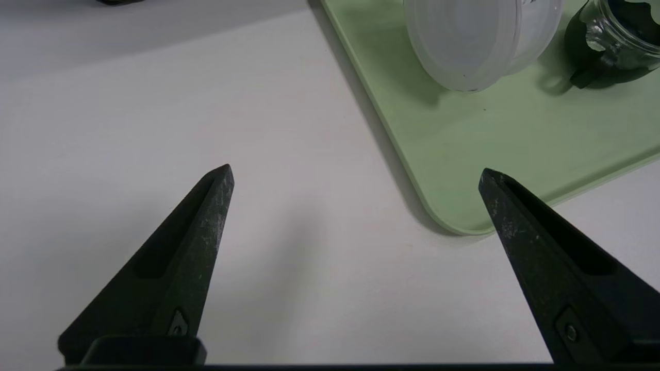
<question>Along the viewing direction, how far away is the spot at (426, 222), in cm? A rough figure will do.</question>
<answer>23 cm</answer>
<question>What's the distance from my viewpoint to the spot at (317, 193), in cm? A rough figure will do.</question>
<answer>23 cm</answer>
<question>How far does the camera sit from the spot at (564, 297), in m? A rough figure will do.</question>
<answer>0.08 m</answer>
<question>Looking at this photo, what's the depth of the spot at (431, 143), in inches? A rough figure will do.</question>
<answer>10 in</answer>
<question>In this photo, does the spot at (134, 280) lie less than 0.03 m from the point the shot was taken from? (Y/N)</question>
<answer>N</answer>
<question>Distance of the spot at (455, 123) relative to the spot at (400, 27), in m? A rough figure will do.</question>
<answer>0.10 m</answer>
